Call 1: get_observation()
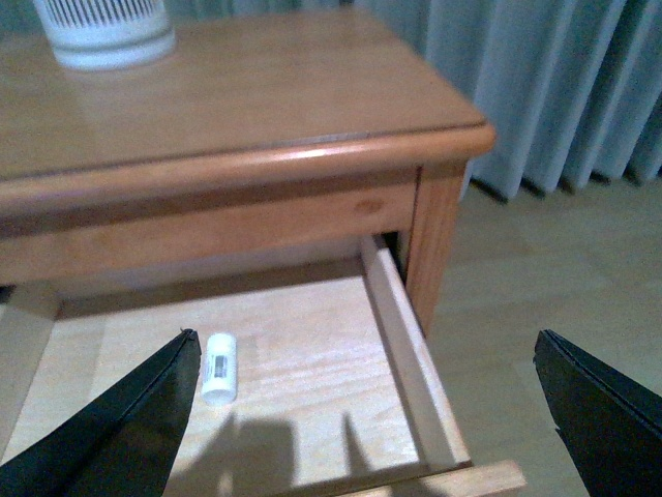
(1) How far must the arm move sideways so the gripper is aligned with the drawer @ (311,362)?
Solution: 2.8 cm to the left
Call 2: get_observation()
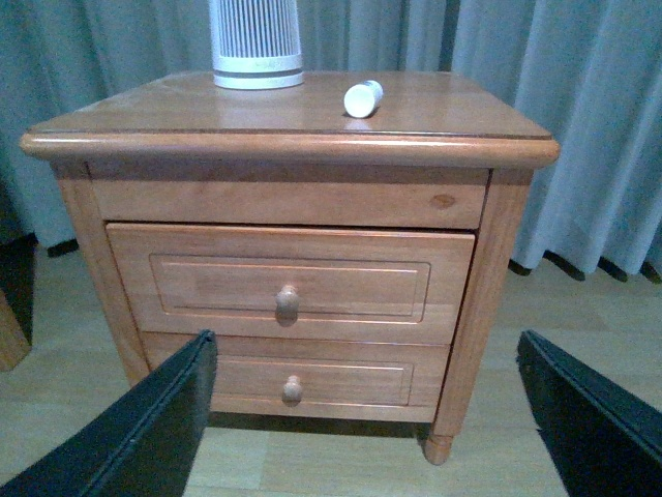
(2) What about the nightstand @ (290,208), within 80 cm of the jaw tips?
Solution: yes
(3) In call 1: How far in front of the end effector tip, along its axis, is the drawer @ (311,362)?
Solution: approx. 20.4 cm
